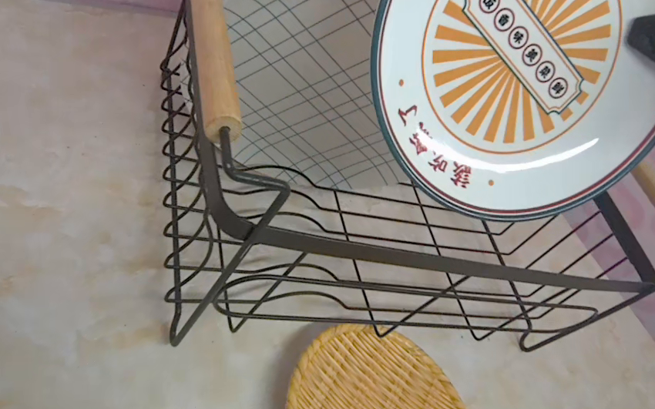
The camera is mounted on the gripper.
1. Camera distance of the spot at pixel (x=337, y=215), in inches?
Maybe 21.4 in.
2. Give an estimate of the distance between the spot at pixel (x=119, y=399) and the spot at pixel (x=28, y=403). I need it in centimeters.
Best guess: 5.2 cm.
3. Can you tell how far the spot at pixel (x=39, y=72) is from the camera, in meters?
I'd estimate 0.457 m.
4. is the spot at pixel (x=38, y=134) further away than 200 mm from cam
yes
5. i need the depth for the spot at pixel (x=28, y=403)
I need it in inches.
The depth is 12.4 in.
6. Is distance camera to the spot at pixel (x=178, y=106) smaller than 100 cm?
yes
